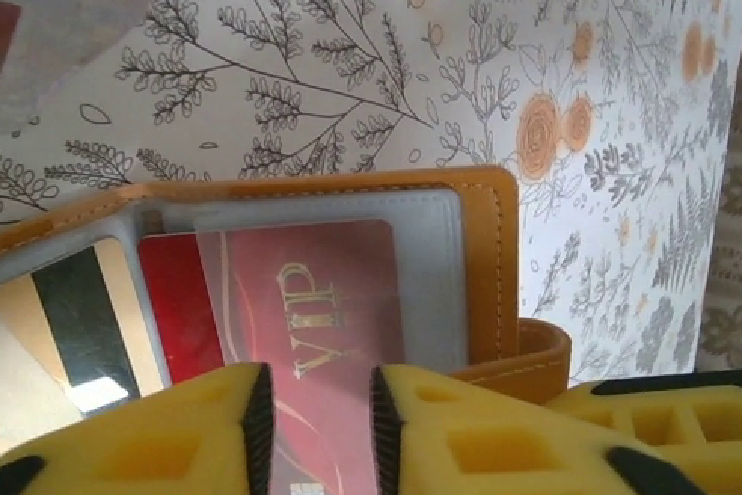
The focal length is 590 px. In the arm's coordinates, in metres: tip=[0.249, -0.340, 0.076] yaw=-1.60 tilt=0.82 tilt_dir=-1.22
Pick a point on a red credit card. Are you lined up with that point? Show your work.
Red credit card: pixel (309, 301)
Going straight down, the gripper lands at: (177, 312)
Gap right in the image ≈ 0.019 m
Gap up in the image ≈ 0.003 m
Image right, in the arm's axes = (cos(yaw), sin(yaw)) = (cos(-1.60), sin(-1.60)) = (-0.029, -1.000)
Image up, in the arm's axes = (-sin(yaw), cos(yaw)) = (1.000, -0.029)
Move = gap right * image right + gap up * image up = 0.019 * (-0.029, -1.000) + 0.003 * (1.000, -0.029) = (0.002, -0.019) m
Goal = tip + move = (0.249, -0.340) + (0.002, -0.019) = (0.251, -0.359) m
Length of the move = sqrt(0.002^2 + (-0.019)^2) = 0.019 m
Lined up (within 0.02 m)? 0.019 < 0.02, so yes
